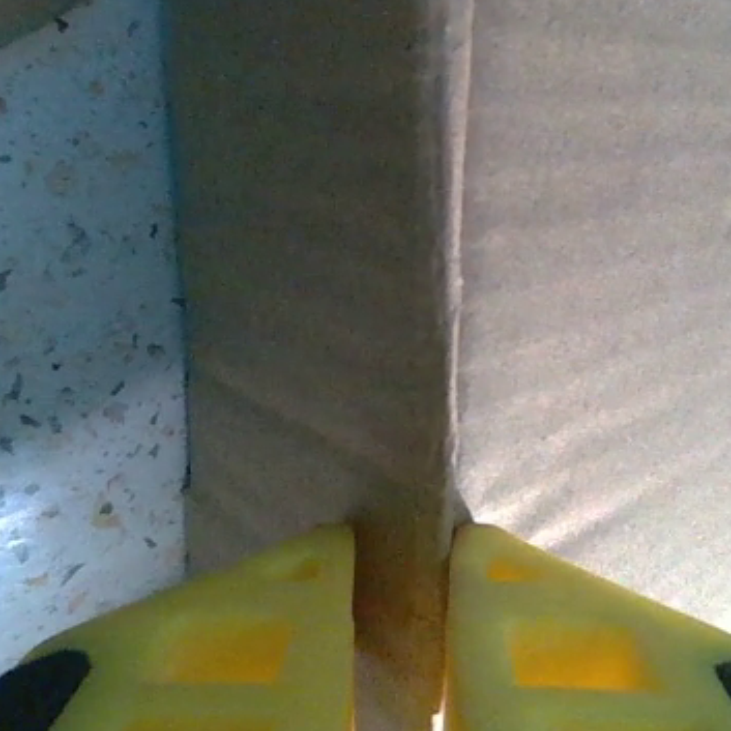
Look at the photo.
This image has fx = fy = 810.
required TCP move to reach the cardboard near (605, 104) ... Right 2.6 cm / up 4.6 cm / forward 3.6 cm
